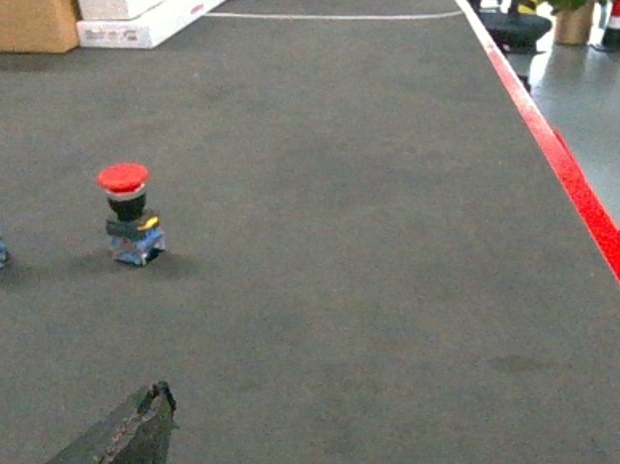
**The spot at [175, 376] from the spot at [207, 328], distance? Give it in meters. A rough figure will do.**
0.05 meters.

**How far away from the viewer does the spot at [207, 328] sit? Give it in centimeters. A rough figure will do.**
47 centimeters.

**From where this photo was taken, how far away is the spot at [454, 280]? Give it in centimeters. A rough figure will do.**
52 centimeters.

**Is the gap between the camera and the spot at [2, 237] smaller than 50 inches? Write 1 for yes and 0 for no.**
1

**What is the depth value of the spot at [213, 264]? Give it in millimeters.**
551 millimeters.

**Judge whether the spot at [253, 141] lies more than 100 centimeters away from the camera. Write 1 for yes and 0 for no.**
0

